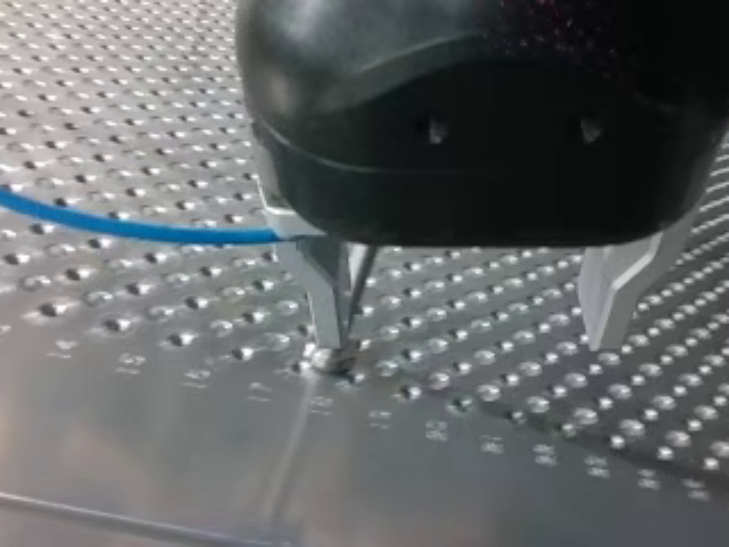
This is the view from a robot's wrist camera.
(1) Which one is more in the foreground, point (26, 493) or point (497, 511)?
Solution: Point (26, 493).
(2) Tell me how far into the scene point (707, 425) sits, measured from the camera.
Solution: 27.5 cm.
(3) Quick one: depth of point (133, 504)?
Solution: 18.2 cm.
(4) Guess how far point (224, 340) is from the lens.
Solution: 23.9 cm.
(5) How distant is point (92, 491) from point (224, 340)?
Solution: 7.0 cm.
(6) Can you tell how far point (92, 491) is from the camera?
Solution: 18.2 cm.
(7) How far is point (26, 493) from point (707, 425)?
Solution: 24.4 cm.
